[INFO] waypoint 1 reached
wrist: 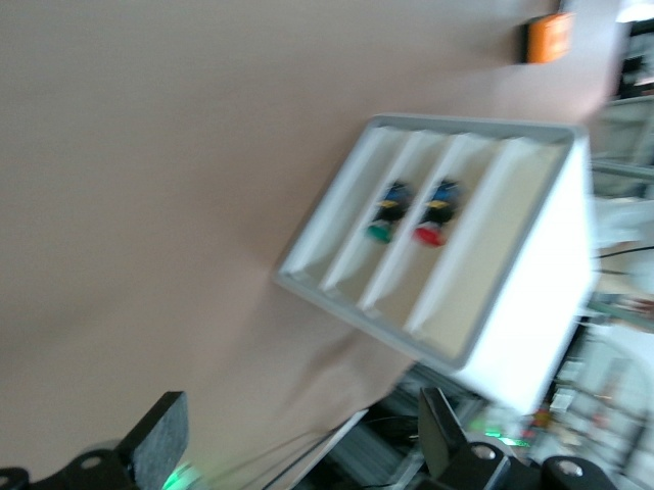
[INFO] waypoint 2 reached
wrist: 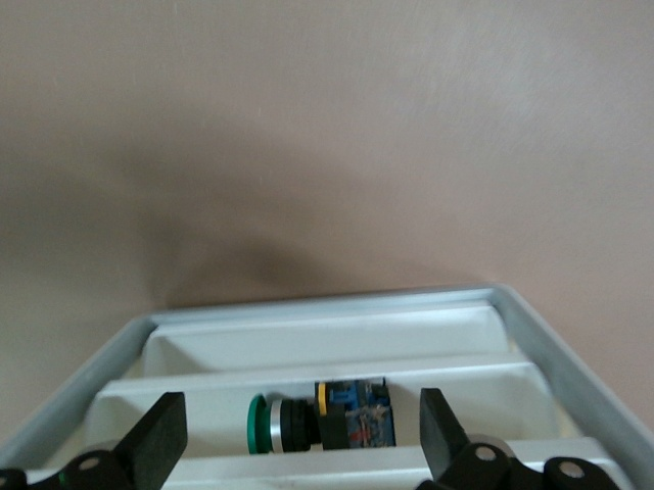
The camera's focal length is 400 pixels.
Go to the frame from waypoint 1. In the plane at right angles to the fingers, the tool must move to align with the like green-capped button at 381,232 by 7.5 centimetres right and 5.4 centimetres up.
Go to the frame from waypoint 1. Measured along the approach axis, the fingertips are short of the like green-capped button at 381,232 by 34.6 centimetres.
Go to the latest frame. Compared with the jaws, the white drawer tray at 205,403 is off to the left.
